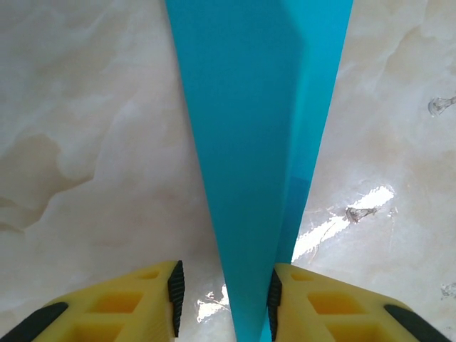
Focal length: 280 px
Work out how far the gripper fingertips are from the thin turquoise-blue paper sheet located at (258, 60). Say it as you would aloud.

Seven centimetres

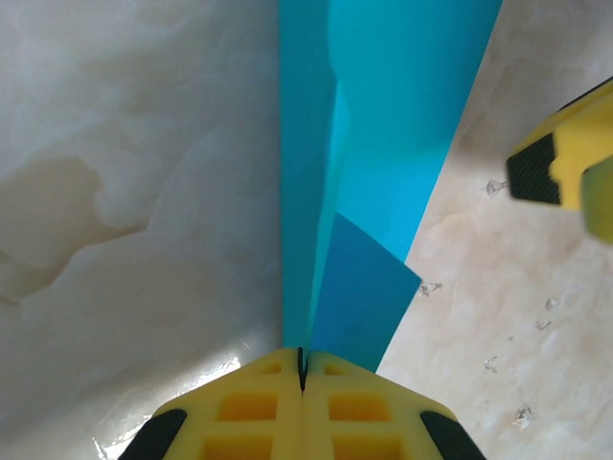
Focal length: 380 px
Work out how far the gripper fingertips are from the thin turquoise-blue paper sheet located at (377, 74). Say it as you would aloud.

Nine centimetres

